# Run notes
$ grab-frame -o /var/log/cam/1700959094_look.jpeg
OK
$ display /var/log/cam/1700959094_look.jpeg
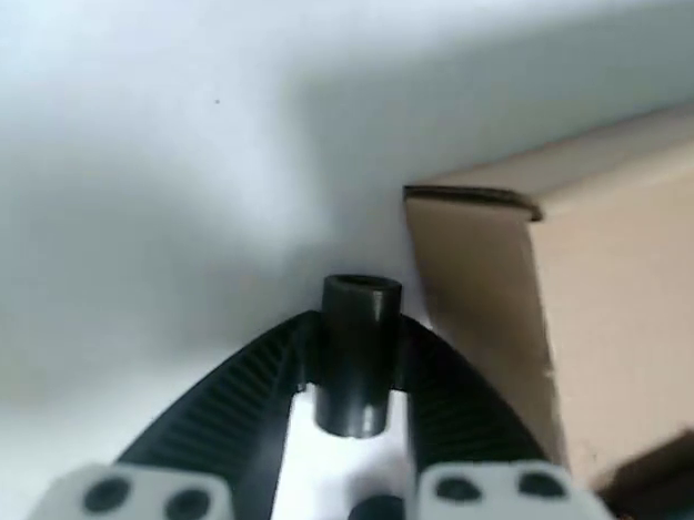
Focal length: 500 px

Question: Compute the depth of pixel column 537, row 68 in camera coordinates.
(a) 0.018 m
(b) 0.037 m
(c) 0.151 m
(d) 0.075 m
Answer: (c) 0.151 m

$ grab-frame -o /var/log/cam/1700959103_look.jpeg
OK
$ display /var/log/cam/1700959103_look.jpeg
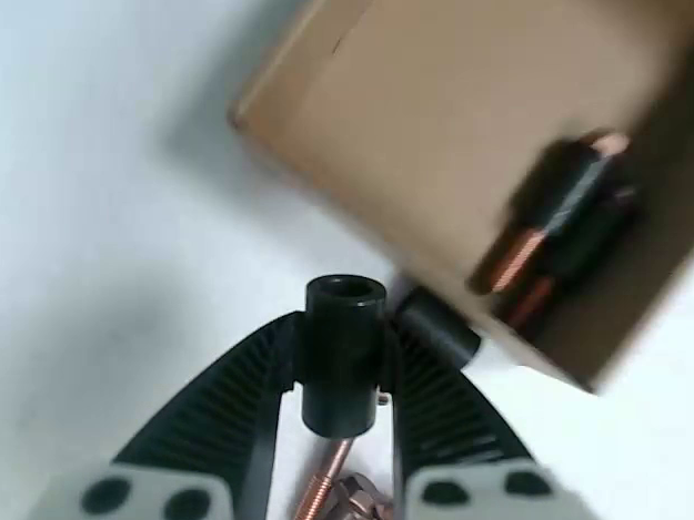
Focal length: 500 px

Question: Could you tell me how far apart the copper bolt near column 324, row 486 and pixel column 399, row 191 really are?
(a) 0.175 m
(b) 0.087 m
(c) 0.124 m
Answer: (c) 0.124 m

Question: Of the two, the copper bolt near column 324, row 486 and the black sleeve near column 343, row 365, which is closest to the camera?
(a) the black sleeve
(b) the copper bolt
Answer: (a) the black sleeve

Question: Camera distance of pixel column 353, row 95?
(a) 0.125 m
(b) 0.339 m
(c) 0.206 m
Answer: (c) 0.206 m

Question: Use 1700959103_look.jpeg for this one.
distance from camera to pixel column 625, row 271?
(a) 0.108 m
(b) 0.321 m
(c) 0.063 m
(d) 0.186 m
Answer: (d) 0.186 m

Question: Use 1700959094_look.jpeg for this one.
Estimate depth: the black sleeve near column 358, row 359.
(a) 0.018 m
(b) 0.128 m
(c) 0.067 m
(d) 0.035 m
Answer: (b) 0.128 m

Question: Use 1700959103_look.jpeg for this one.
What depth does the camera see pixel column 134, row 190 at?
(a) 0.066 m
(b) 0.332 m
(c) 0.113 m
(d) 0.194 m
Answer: (d) 0.194 m

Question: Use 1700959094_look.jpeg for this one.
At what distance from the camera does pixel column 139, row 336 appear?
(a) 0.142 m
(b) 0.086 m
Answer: (a) 0.142 m

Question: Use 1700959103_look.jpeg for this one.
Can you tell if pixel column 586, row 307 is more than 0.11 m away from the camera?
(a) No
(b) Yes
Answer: (b) Yes

